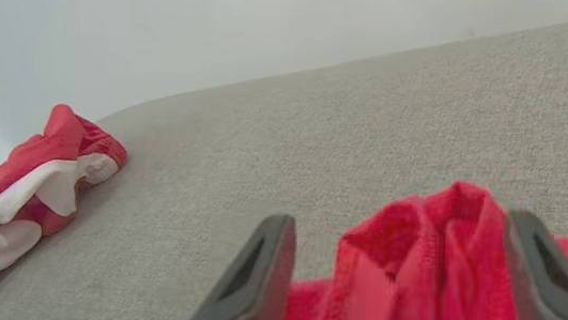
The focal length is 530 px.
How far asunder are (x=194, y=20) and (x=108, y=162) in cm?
35.3

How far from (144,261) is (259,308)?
0.238m

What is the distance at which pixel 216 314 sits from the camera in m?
0.085

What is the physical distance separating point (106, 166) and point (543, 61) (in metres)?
0.321

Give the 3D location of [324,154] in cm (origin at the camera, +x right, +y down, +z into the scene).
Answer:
(2.4, -0.3, 31.0)

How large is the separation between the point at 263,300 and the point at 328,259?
0.491ft

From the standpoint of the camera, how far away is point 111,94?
932 mm

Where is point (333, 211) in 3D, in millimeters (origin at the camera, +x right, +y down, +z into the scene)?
(24, 25, 260)

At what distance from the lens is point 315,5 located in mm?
624

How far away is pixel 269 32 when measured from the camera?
684 millimetres

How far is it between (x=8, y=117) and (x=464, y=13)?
36.62 inches

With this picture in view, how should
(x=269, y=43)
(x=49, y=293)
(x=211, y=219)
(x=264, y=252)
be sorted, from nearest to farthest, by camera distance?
1. (x=264, y=252)
2. (x=211, y=219)
3. (x=49, y=293)
4. (x=269, y=43)

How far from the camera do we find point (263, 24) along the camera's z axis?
680 millimetres

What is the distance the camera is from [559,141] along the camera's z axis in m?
0.220

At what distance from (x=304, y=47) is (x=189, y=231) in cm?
41.0

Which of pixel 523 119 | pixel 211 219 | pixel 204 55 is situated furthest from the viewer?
pixel 204 55

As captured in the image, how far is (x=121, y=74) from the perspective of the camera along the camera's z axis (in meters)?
0.886

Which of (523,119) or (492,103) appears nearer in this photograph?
(523,119)

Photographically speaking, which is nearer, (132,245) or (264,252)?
(264,252)

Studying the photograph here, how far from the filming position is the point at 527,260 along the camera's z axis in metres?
0.084

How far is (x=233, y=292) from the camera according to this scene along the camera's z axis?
90mm

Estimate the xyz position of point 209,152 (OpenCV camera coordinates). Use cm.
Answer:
(-5.0, -0.5, 39.3)

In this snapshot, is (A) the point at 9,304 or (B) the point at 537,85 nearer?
(B) the point at 537,85
